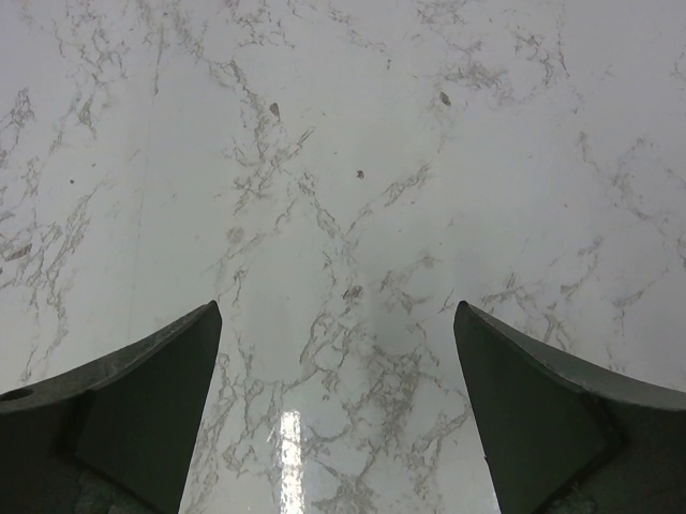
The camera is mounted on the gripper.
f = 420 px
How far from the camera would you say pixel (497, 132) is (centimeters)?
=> 27.3 centimeters
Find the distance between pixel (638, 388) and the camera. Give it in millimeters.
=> 78 millimeters
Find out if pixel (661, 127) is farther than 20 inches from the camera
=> No
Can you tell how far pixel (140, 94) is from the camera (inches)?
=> 14.5 inches
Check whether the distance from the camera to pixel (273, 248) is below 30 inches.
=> Yes
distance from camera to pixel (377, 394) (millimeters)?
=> 236 millimeters
